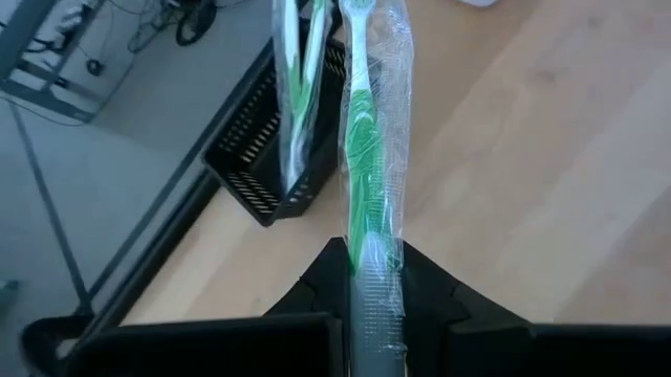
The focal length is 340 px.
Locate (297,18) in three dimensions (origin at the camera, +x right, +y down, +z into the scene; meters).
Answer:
(-0.035, -0.150, 0.291)

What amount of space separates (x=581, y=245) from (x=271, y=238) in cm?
24.4

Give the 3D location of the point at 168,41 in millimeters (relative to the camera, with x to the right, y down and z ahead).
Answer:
(-1017, -901, 2014)

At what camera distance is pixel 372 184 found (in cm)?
9.7

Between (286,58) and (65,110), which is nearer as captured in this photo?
(286,58)

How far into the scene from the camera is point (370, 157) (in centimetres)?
10.1

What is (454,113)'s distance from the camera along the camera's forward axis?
27.4 centimetres

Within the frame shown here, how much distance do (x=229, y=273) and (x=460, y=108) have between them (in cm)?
26.1

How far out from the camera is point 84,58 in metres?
2.414

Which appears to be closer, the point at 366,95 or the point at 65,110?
the point at 366,95

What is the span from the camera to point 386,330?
82mm

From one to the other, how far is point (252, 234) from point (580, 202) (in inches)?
10.66

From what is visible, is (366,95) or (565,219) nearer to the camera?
(366,95)

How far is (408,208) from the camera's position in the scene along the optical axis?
27.1cm

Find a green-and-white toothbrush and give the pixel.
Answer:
(362, 136)

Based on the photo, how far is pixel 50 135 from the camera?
240.5cm

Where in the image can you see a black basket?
(275, 168)

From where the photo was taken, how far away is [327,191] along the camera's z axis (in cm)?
30.8

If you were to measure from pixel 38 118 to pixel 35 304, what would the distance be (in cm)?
144.3
